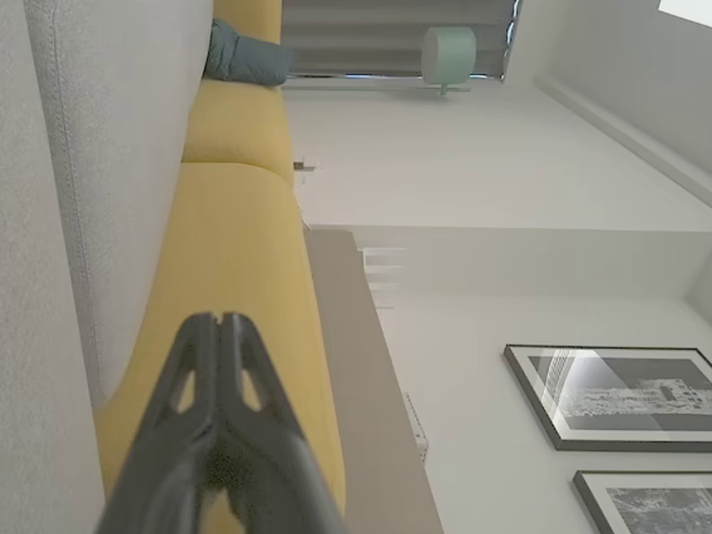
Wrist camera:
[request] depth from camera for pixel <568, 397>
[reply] about 1.89 m
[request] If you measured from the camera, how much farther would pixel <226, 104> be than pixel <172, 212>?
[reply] about 0.71 m
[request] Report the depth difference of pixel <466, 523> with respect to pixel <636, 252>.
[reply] about -0.91 m
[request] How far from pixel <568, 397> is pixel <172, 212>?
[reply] about 1.23 m
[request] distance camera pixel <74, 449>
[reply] about 0.42 m
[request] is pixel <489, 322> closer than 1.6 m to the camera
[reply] no
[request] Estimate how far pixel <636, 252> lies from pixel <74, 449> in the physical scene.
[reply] about 2.30 m
